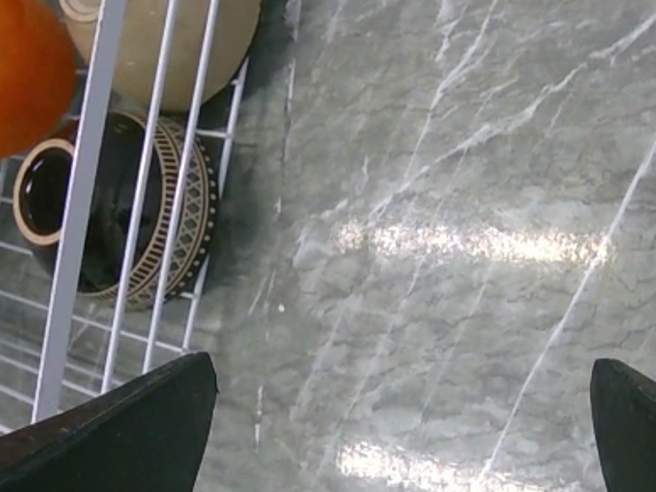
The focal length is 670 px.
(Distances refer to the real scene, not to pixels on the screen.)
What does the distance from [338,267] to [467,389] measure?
0.094m

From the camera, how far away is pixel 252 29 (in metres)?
0.368

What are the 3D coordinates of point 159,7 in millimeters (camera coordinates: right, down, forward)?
(-80, -115, 343)

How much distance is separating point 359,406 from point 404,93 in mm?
160

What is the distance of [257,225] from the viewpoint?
1.264 feet

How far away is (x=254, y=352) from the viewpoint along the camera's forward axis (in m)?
0.376

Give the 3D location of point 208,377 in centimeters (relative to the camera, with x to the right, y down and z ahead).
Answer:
(-2.7, 3.0, 15.6)

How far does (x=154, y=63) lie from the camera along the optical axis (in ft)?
1.172

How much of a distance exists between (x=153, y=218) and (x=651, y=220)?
23.6 cm

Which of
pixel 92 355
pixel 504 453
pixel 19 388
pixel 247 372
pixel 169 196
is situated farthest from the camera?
pixel 19 388

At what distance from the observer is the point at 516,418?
28.8 cm

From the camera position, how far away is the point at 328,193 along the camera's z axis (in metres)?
0.360

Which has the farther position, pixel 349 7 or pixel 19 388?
pixel 19 388

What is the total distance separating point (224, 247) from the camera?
0.398m

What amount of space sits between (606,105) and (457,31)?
0.086 meters

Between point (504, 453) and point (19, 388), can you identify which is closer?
point (504, 453)

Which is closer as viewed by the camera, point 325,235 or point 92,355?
point 325,235

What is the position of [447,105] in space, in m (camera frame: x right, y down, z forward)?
(0.059, -0.069, 0.326)

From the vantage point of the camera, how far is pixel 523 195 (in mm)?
298

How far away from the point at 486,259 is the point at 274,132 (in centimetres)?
14.7

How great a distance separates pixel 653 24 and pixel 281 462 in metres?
0.281

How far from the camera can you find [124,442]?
11.2cm

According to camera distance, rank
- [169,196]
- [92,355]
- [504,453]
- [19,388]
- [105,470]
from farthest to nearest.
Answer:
[19,388]
[92,355]
[169,196]
[504,453]
[105,470]
